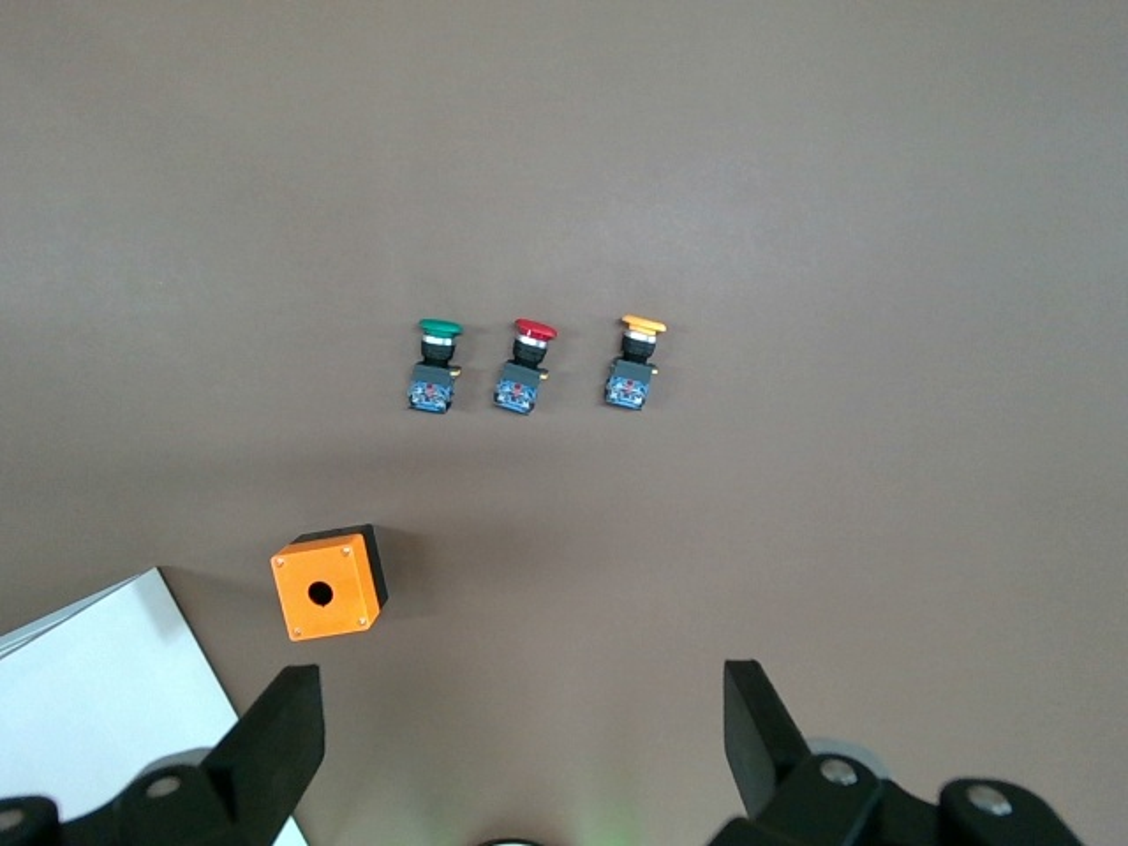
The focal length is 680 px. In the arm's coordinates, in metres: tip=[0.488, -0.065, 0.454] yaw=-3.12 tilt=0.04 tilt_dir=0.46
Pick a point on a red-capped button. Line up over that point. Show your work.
Red-capped button: pixel (534, 330)
Spot straight below the gripper: (568, 424)
Offset right in the picture: about -0.027 m
Offset up in the picture: about 0.086 m
Picture right, in the arm's axes = (cos(yaw), sin(yaw)) = (cos(-3.12), sin(-3.12)) = (-1.000, -0.022)
Picture up, in the arm's axes = (-sin(yaw), cos(yaw)) = (0.022, -1.000)
Move = offset right * picture right + offset up * picture up = -0.027 * (-1.000, -0.022) + 0.086 * (0.022, -1.000) = (0.029, -0.085) m
Goal = tip + move = (0.488, -0.065) + (0.029, -0.085) = (0.517, -0.150) m
Length of the move = sqrt(0.029^2 + (-0.085)^2) = 0.090 m
Lined up to begin with (within 0.02 m)? 0.090 >= 0.02, so no
